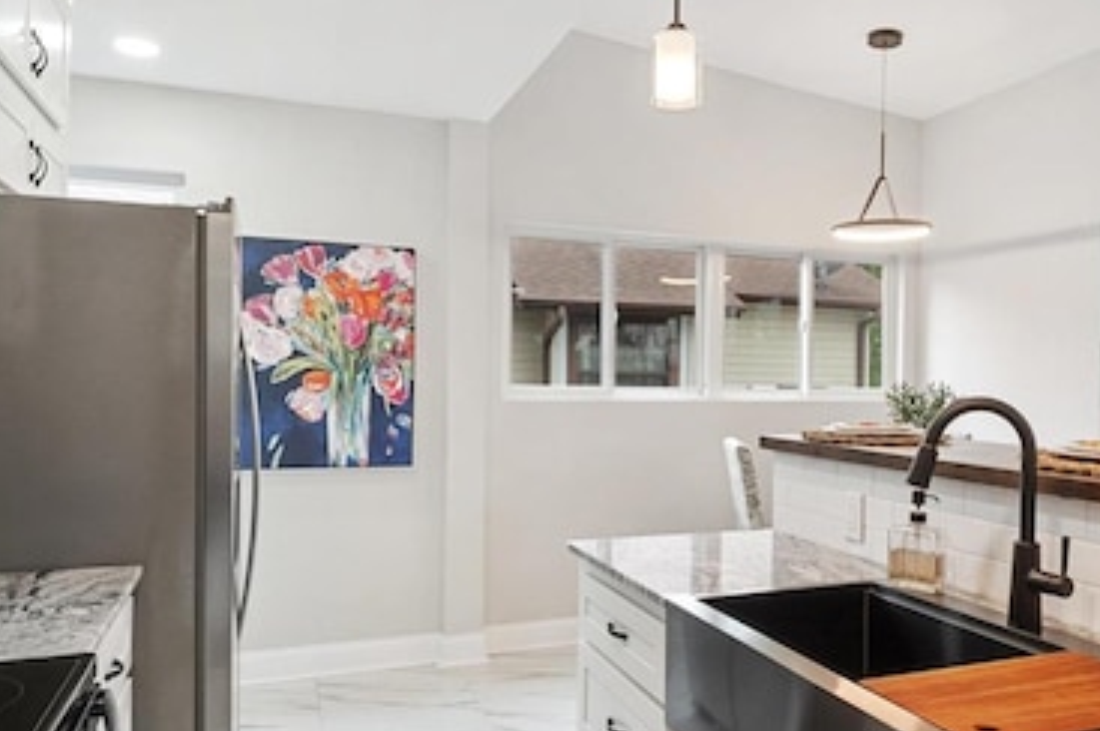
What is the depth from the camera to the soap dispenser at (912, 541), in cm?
197.8
